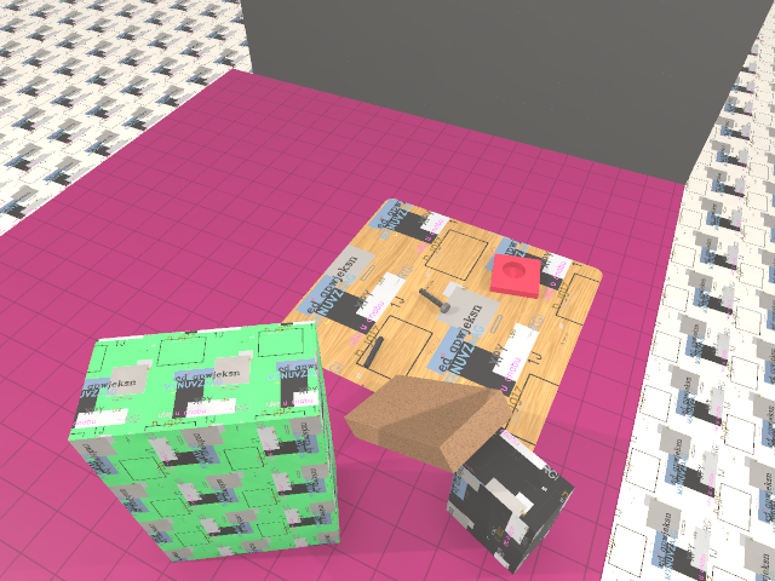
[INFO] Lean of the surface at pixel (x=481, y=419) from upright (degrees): 43
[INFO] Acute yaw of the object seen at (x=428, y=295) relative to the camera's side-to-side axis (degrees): 45
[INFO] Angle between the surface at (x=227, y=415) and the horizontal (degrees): 0
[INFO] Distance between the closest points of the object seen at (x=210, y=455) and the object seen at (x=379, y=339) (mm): 131
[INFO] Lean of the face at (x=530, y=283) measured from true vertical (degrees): 90
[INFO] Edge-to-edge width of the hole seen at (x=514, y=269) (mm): 33
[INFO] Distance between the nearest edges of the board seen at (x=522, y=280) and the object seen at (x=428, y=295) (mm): 67
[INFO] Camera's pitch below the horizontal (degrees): 48
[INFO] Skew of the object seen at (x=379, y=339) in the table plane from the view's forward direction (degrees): 22
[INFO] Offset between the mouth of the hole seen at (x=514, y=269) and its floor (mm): 10
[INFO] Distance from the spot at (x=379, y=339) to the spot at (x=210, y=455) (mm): 350
